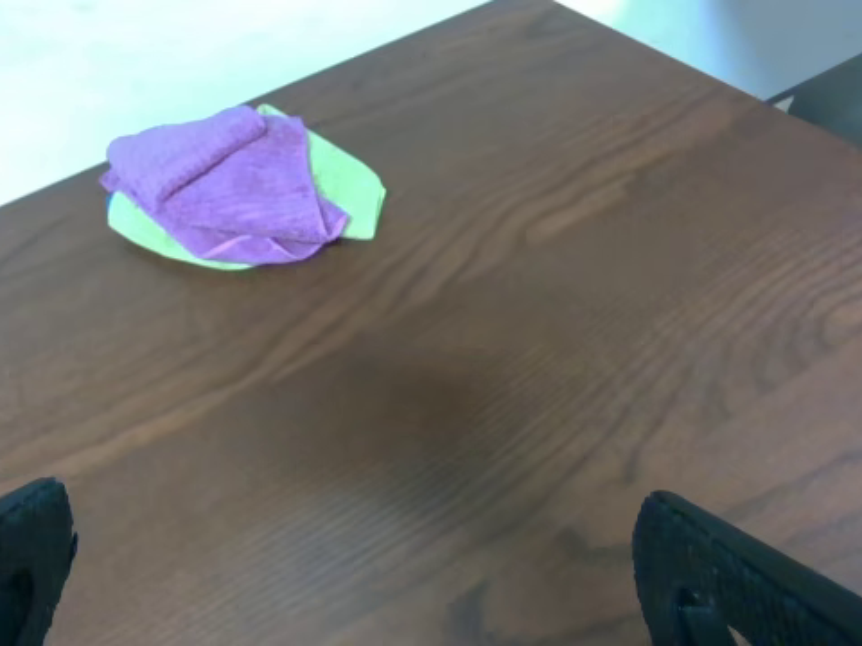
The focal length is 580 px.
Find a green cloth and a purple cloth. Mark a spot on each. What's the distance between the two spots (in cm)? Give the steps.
Green cloth: at (347, 182), depth: about 48.5 cm
Purple cloth: at (212, 173), depth: about 45.3 cm
Gap across the image: about 10.5 cm
Depth gap = 48.5 - 45.3 = 3.2 cm
Distance = sqrt(gap across the image^2 + depth gap^2) = sqrt(10.5^2 + 3.2^2) = 11.0 cm
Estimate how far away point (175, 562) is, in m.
0.34
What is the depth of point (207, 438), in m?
0.39
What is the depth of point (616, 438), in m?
0.35
